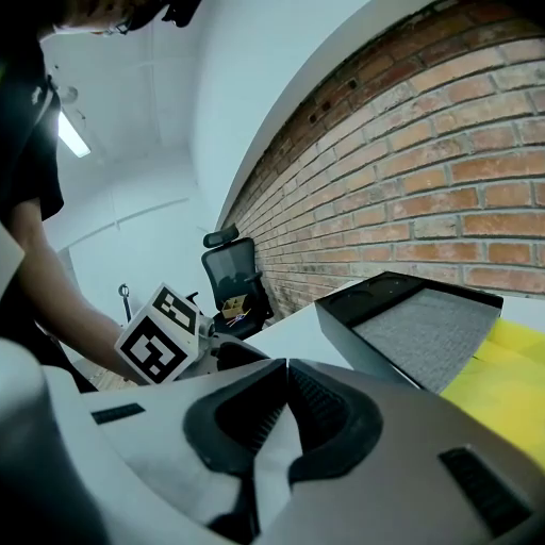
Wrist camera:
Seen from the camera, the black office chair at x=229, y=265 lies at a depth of 1327 millimeters.
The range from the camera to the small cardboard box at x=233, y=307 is 1207 millimeters.
